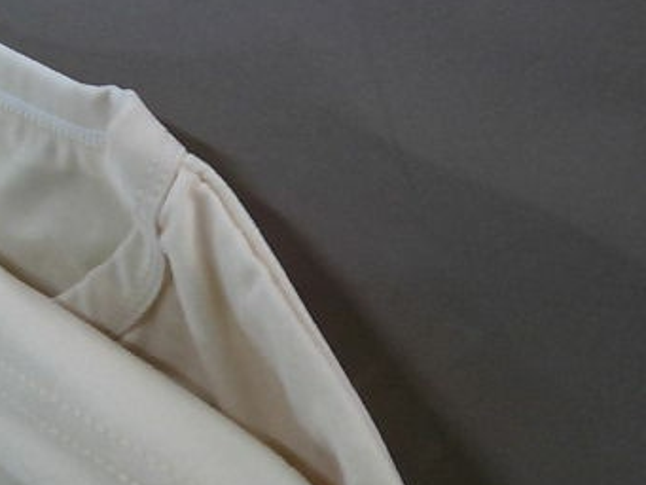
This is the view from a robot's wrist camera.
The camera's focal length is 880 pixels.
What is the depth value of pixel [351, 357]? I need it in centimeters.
21.1 centimeters
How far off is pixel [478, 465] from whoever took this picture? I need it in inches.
7.9 inches
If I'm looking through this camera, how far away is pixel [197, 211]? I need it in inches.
8.3 inches
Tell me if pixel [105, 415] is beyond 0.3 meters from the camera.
no
